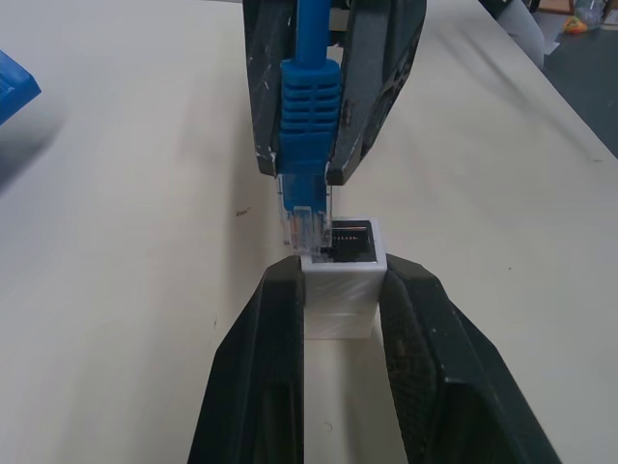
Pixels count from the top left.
- Are the camera and the point at <341, 336> separated by more than 210 millimeters? Reply YES or NO.
- NO
- depth of the tiny white boxy plastic coupler seen at <341, 281>
- 93 millimeters
- Let me know the depth of the point at <370, 227>.
- 98 millimeters
- How much distance separates the camera from the point at <463, 241>?
- 139 millimeters
- what is distance of the point at <162, 337> to the camera
- 111 millimeters
